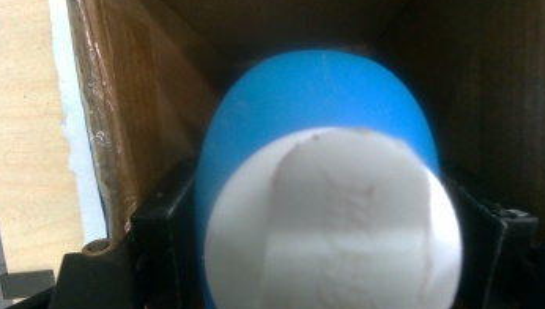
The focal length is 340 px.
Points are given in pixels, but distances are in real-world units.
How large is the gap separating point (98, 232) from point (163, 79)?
0.202 metres

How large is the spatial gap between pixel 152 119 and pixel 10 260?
0.275 metres

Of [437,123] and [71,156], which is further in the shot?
[71,156]

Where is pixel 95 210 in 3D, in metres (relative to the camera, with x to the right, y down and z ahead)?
(-0.132, 0.042, 0.257)

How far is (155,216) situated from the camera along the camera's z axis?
0.067m

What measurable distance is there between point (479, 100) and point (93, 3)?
0.099 meters

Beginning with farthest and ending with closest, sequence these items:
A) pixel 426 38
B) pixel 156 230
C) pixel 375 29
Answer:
pixel 375 29 → pixel 426 38 → pixel 156 230

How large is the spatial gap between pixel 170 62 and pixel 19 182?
240 mm

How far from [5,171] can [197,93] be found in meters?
0.233

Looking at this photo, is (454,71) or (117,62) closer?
(117,62)

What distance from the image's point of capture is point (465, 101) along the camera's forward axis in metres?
0.102

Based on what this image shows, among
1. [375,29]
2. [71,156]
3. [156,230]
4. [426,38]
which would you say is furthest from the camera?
[71,156]

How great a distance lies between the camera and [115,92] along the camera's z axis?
77 mm

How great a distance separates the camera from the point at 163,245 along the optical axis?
6.8 centimetres

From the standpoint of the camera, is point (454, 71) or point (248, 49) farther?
point (248, 49)

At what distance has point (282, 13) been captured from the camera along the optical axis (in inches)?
5.34

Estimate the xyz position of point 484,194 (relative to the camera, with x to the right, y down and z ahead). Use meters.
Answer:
(0.046, 0.009, 0.071)

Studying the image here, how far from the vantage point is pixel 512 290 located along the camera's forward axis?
0.214 feet

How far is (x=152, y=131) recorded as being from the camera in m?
0.093

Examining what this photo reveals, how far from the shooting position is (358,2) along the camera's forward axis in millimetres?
134

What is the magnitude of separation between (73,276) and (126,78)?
0.045m

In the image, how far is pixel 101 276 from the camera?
61mm

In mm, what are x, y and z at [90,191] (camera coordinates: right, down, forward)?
(-135, 28, 256)
